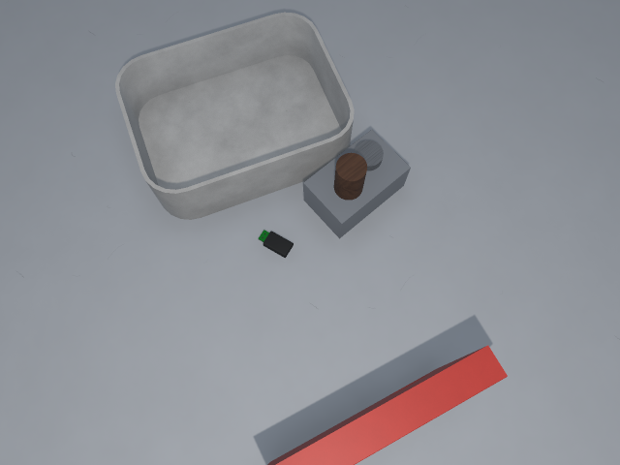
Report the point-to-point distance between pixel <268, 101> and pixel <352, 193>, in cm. 21.0cm.
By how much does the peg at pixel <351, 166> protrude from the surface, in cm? 5.3cm.
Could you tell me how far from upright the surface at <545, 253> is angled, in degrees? 90°.
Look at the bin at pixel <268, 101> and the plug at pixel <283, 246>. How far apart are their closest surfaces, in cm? 4.7cm.
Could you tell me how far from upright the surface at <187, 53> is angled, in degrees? 0°.
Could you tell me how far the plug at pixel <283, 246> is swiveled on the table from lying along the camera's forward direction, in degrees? 60°.
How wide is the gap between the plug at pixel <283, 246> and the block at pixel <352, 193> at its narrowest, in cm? 4.9cm.
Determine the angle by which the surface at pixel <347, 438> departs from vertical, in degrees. 90°.
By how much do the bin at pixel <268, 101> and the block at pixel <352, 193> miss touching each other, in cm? 0.6cm.
